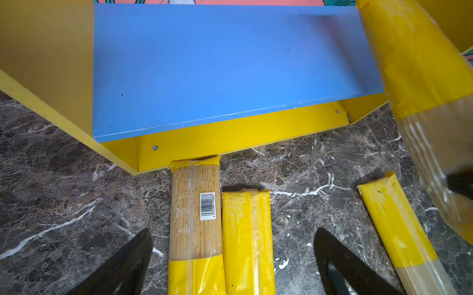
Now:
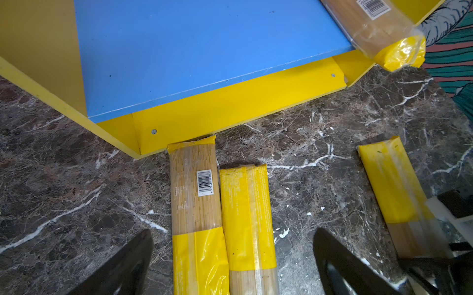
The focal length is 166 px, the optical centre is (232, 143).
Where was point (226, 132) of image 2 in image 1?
[231, 153]
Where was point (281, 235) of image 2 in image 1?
[280, 266]
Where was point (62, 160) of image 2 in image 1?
[57, 169]
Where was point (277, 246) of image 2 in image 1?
[276, 278]
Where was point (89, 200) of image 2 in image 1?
[82, 215]
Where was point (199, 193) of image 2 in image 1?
[201, 217]
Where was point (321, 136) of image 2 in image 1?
[323, 164]
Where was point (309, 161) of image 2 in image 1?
[310, 189]
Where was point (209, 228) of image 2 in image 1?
[208, 256]
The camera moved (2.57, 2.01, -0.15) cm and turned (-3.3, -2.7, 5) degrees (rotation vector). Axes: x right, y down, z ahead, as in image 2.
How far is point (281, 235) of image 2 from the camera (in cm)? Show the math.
Match in image 1: (280, 266)
Lens distortion: small, but non-square pixels can throw off triangulation
Estimated depth ≈ 28.1 cm
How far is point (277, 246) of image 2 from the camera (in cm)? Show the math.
Match in image 1: (276, 278)
Lens distortion: small, but non-square pixels can throw off triangulation
Estimated depth ≈ 27.6 cm
